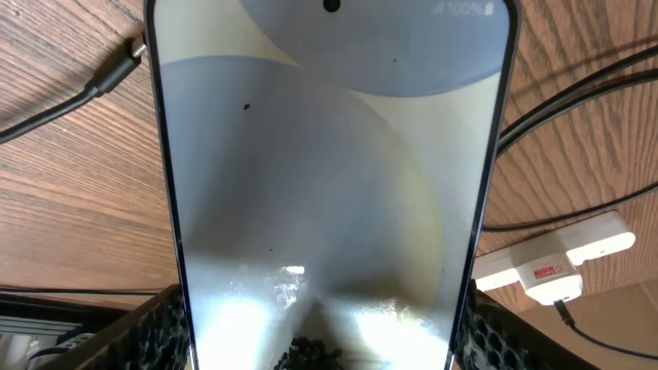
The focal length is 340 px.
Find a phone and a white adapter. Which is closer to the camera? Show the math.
Phone: at (330, 98), depth ≈ 7.0 cm
White adapter: at (538, 261), depth ≈ 32.4 cm
Compare the depths: 7.0 < 32.4
Closer: phone
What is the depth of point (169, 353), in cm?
8.2
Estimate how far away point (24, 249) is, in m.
0.243
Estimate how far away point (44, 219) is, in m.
0.217
